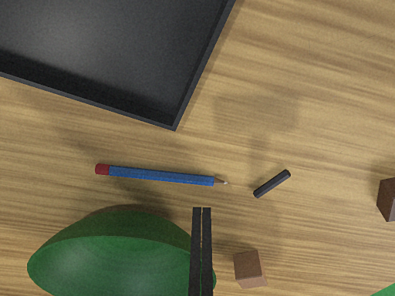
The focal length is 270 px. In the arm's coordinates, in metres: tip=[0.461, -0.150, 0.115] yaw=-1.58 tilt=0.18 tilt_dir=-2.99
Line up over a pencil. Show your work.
Pencil: at (156, 175)
Where the gripper would land: (199, 131)
Gap right in the image ≈ -0.039 m
Gap up in the image ≈ -0.043 m
Image right, in the arm's axes = (cos(yaw), sin(yaw)) = (cos(-1.58), sin(-1.58)) = (-0.009, -1.000)
Image up, in the arm's axes = (-sin(yaw), cos(yaw)) = (1.000, -0.009)
Move = gap right · image right + gap up · image up = -0.039 · (-0.009, -1.000) + (-0.043) · (1.000, -0.009) = (-0.043, 0.039) m
Target = tip + move = (0.461, -0.150) + (-0.043, 0.039) = (0.418, -0.111) m
Length of the move = √((-0.043)² + 0.039²) = 0.058 m
Lined up before the move (within 0.02 m)? 0.058 ≥ 0.02, so no
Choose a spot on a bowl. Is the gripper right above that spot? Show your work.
Bowl: at (116, 258)
Where the gripper would land: (199, 131)
Gap right in the image ≈ -0.107 m
Gap up in the image ≈ -0.200 m
Image right, in the arm's axes = (cos(yaw), sin(yaw)) = (cos(-1.58), sin(-1.58)) = (-0.009, -1.000)
Image up, in the arm's axes = (-sin(yaw), cos(yaw)) = (1.000, -0.009)
Move = gap right · image right + gap up · image up = -0.107 · (-0.009, -1.000) + (-0.200) · (1.000, -0.009) = (-0.199, 0.109) m
Target = tip + move = (0.461, -0.150) + (-0.199, 0.109) = (0.262, -0.041) m
Length of the move = √((-0.199)² + 0.109²) = 0.227 m
Lined up (within 0.02 m)? 0.227 ≥ 0.02, so no
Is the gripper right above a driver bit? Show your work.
Driver bit: at (272, 183)
Where the gripper would land: (199, 131)
Gap right in the image ≈ 0.068 m
Gap up in the image ≈ -0.058 m
Image right, in the arm's axes = (cos(yaw), sin(yaw)) = (cos(-1.58), sin(-1.58)) = (-0.009, -1.000)
Image up, in the arm's axes = (-sin(yaw), cos(yaw)) = (1.000, -0.009)
Move = gap right · image right + gap up · image up = 0.068 · (-0.009, -1.000) + (-0.058) · (1.000, -0.009) = (-0.059, -0.067) m
Target = tip + move = (0.461, -0.150) + (-0.059, -0.067) = (0.402, -0.217) m
Length of the move = √((-0.059)² + (-0.067)²) = 0.089 m
Lined up (within 0.02 m)? 0.089 ≥ 0.02, so no
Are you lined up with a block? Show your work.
Block: at (249, 270)
Where the gripper would land: (199, 131)
Gap right in the image ≈ 0.063 m
Gap up in the image ≈ -0.203 m
Image right, in the arm's axes = (cos(yaw), sin(yaw)) = (cos(-1.58), sin(-1.58)) = (-0.009, -1.000)
Image up, in the arm's axes = (-sin(yaw), cos(yaw)) = (1.000, -0.009)
Move = gap right · image right + gap up · image up = 0.063 · (-0.009, -1.000) + (-0.203) · (1.000, -0.009) = (-0.204, -0.061) m
Target = tip + move = (0.461, -0.150) + (-0.204, -0.061) = (0.257, -0.211) m
Length of the move = √((-0.204)² + (-0.061)²) = 0.213 m
Lined up (within 0.02 m)? 0.213 ≥ 0.02, so no
